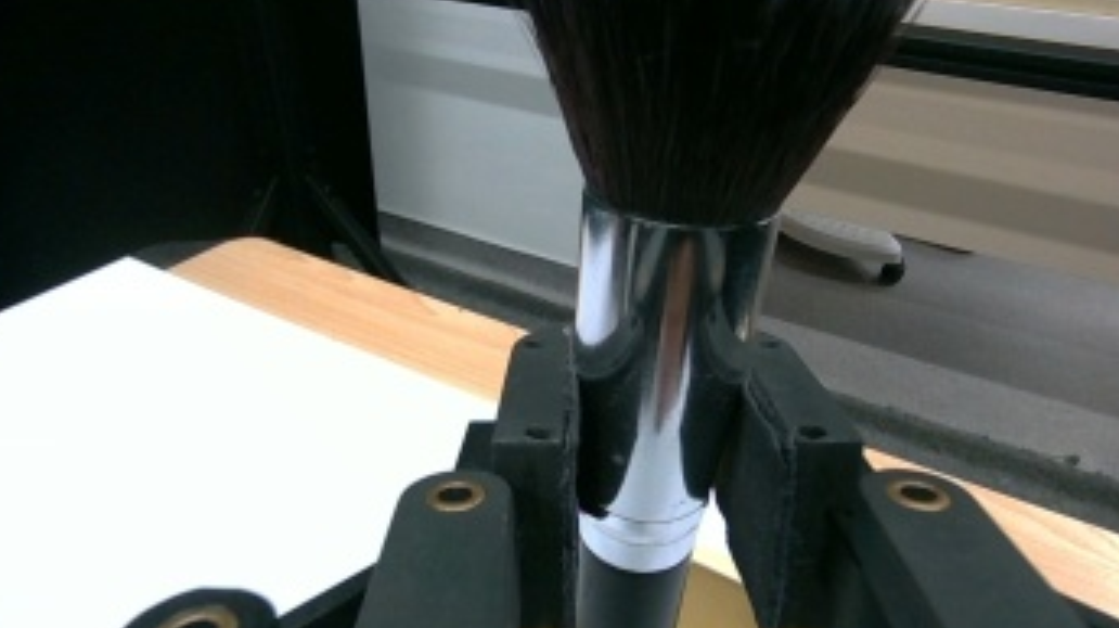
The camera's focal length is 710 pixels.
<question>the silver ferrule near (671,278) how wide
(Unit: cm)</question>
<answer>Approximately 2.0 centimeters.</answer>
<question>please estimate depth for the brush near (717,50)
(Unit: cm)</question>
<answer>Depth: 5.9 centimeters.</answer>
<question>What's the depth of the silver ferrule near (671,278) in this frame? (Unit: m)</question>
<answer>Somewhere near 0.076 meters.</answer>
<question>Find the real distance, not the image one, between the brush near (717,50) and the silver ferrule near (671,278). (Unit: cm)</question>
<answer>Estimated: 2.4 centimeters.</answer>
